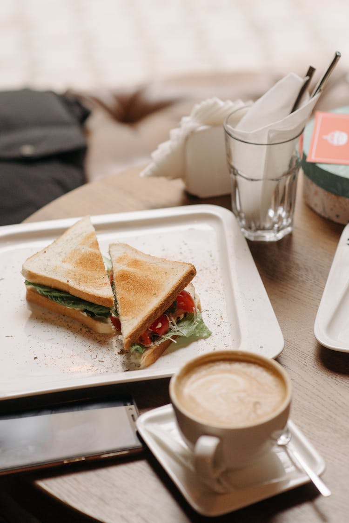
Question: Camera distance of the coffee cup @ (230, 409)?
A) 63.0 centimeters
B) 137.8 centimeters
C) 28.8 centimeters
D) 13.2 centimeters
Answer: A

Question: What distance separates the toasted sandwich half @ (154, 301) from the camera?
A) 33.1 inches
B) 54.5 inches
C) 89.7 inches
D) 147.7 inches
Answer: A

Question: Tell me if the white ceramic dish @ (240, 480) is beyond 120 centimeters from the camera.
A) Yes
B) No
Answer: B

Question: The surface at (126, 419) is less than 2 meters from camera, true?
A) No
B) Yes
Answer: B

